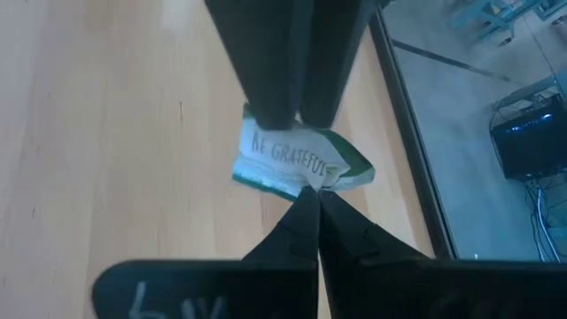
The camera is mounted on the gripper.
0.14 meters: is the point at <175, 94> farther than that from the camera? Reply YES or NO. YES.
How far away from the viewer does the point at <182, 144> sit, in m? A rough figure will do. 0.27 meters or so.
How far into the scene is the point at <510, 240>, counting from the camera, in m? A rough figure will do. The camera is 2.15 meters from the point at <510, 240>.
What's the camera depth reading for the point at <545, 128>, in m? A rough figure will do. Somewhere near 2.38 meters.
